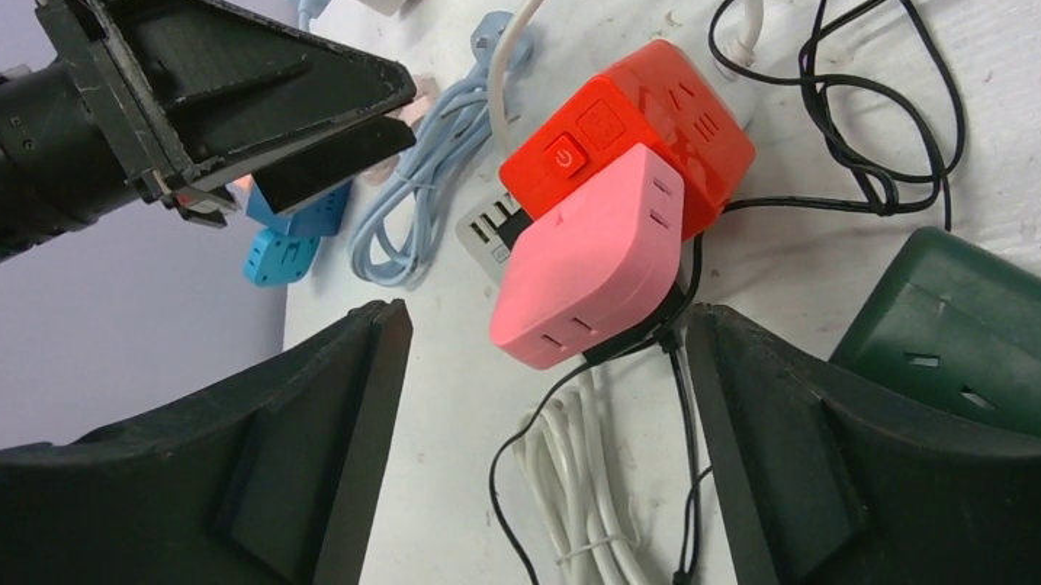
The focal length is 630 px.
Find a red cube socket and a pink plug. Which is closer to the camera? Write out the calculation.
Red cube socket: pixel (651, 105), depth ≈ 20.1 cm
Pink plug: pixel (595, 254), depth ≈ 17.1 cm
Compare the depths: 17.1 < 20.1
Closer to the camera: pink plug
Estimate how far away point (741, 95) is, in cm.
27.3
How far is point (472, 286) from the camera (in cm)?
40.7
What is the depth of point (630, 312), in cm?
16.9
